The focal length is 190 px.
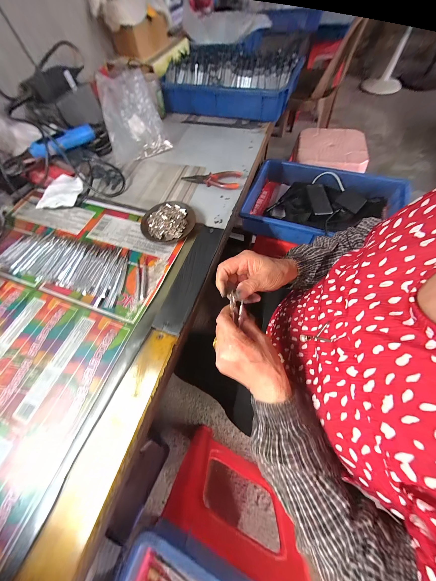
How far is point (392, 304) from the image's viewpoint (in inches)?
7.70

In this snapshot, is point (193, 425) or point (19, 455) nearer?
point (19, 455)

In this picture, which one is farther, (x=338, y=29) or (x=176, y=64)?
(x=338, y=29)

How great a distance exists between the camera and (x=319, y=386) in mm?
226

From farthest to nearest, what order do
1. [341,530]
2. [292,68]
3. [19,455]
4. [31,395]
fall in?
[292,68]
[31,395]
[19,455]
[341,530]

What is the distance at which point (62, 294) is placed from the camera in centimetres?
34.7

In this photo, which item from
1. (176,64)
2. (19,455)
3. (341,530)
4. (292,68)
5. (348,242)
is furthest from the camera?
(176,64)

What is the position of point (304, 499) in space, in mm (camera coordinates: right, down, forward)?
(89, 217, 193)

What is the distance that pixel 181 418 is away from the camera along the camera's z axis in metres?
0.79

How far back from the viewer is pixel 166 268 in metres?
0.36

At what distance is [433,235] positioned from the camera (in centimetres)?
18.7

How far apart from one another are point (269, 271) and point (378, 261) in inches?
4.95

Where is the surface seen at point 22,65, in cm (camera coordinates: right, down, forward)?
(-46.0, -53.0, 43.9)

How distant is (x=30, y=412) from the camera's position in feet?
0.85

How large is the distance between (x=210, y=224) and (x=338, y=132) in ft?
3.00

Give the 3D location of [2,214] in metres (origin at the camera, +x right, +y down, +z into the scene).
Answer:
(-0.511, -0.180, 0.442)

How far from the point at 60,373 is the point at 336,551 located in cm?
38.5

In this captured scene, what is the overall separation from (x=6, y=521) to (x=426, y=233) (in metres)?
0.56

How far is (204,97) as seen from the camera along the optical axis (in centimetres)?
61.5

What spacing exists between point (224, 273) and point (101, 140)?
66.9 cm

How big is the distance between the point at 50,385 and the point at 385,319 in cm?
44.0

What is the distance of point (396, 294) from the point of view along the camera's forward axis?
7.82 inches

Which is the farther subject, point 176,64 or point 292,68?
point 176,64
